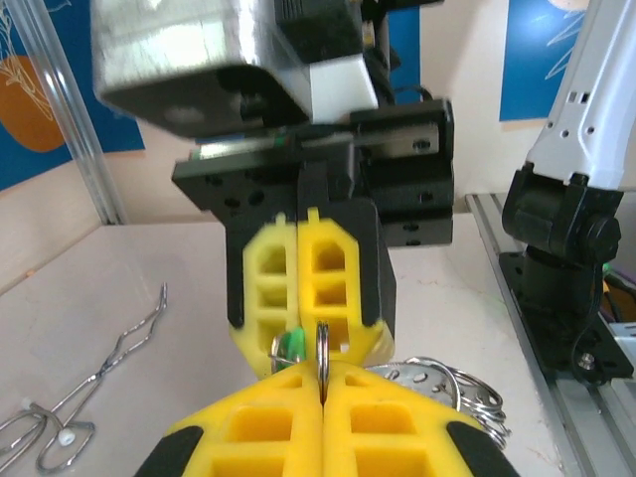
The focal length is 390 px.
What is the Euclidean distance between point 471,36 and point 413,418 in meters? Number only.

0.639

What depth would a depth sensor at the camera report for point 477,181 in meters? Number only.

0.677

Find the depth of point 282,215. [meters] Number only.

0.128

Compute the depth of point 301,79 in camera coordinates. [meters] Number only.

0.095

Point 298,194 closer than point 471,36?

yes

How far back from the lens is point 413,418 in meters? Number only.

0.068

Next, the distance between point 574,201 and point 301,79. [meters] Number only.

0.309

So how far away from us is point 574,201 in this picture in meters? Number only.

0.318

